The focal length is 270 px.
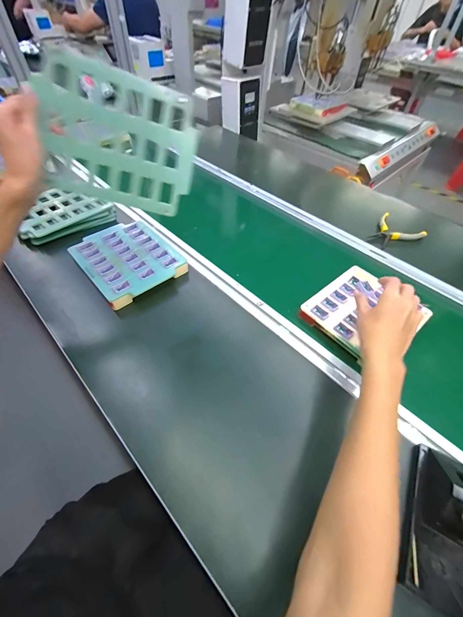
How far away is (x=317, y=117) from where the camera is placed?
114.3 cm

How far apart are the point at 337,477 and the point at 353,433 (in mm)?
47

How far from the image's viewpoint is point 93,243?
586 millimetres

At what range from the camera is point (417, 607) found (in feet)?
0.92

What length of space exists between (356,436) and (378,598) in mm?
119

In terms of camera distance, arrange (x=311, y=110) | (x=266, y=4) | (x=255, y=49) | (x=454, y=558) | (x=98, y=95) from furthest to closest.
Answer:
(x=311, y=110) > (x=255, y=49) > (x=266, y=4) > (x=98, y=95) > (x=454, y=558)

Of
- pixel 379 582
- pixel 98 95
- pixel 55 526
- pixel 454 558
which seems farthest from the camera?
pixel 55 526

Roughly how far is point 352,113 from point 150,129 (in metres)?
1.23

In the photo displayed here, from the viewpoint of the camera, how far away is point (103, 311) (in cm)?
54.9

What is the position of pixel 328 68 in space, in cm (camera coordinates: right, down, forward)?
(40.1, -98.7, 109.6)

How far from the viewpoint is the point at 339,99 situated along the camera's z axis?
1.22m

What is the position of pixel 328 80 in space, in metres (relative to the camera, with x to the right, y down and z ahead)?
(0.411, -0.965, 1.128)

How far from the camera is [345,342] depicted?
480 mm

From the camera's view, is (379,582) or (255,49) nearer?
(379,582)

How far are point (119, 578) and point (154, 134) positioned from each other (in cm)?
66.4

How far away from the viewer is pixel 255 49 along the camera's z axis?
0.98m

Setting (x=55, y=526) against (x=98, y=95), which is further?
(x=55, y=526)

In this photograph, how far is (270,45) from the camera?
3.284 ft

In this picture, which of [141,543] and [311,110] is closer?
[141,543]

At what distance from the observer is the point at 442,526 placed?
0.31 meters

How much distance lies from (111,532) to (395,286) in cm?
59.7

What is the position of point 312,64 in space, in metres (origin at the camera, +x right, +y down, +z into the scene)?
(0.328, -0.991, 1.080)

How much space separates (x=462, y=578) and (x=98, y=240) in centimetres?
77.0
